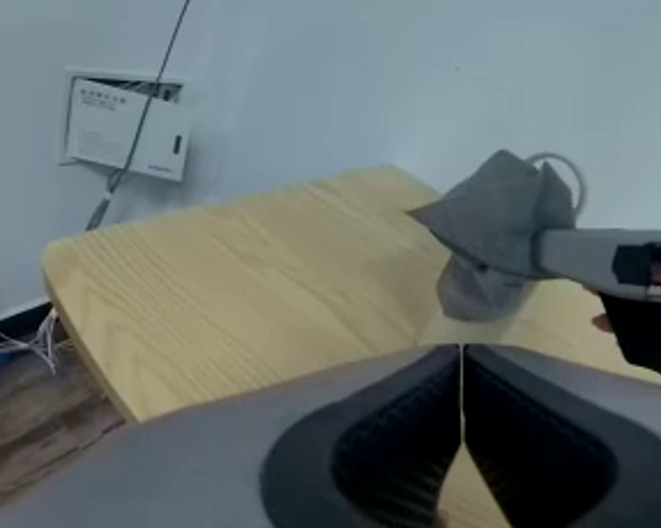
Of the two, pixel <549, 68> and pixel <259, 257>, which one is farther back? Use a full sentence.

Comparing pixel <259, 257> and pixel <549, 68>, the more distant object is pixel <549, 68>.

Of the two, pixel <259, 213> and pixel <318, 185>, which one is farther back? Use a full sentence.

Comparing pixel <318, 185> and pixel <259, 213>, the more distant object is pixel <318, 185>.

Of the two, pixel <203, 370> and pixel <618, 178>, which one is farther back? Use a full sentence.

Comparing pixel <618, 178> and pixel <203, 370>, the more distant object is pixel <618, 178>.

Can you estimate how far pixel <318, 185> is from pixel <259, 213>? [m] Use a full sentence.

distance from pixel <259, 213> to pixel <318, 185> is roughly 0.138 m

camera to pixel <388, 220> distance pls
[m] Use a full sentence.

Looking through the camera, pixel <388, 220> is about 0.507 m away.

how far is it pixel <618, 178> to pixel <549, 68>
[m] Use a full sentence.

The Euclidean distance from pixel <618, 178> to pixel <549, 68> measures 0.243 m.

Estimate, in the real 3D scene, the distance from pixel <259, 257> to pixel <388, 220>. [m] Use a full sentence.

The segment joining pixel <259, 257> and pixel <388, 220> has a length of 0.215 m.

